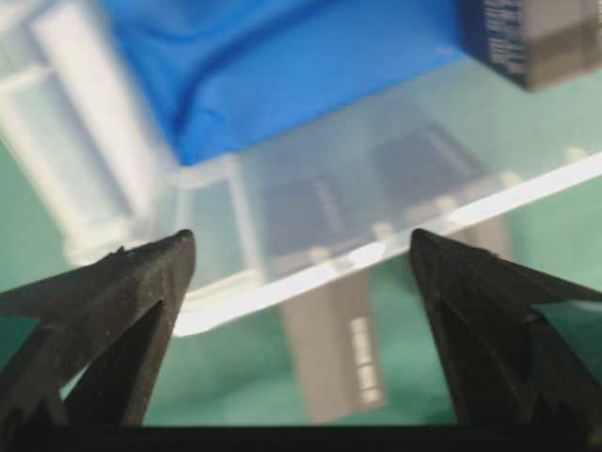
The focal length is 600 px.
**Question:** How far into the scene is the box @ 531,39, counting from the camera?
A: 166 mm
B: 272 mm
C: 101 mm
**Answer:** B

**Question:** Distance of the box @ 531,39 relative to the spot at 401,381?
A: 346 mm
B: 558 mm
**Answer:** A

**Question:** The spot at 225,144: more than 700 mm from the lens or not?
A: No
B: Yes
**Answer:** A

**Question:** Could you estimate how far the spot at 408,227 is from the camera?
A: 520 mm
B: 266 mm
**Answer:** B

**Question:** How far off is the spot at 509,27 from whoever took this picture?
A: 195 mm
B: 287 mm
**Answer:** B

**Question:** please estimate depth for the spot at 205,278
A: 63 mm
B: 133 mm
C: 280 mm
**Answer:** C

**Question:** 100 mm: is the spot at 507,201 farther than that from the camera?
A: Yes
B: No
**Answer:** A

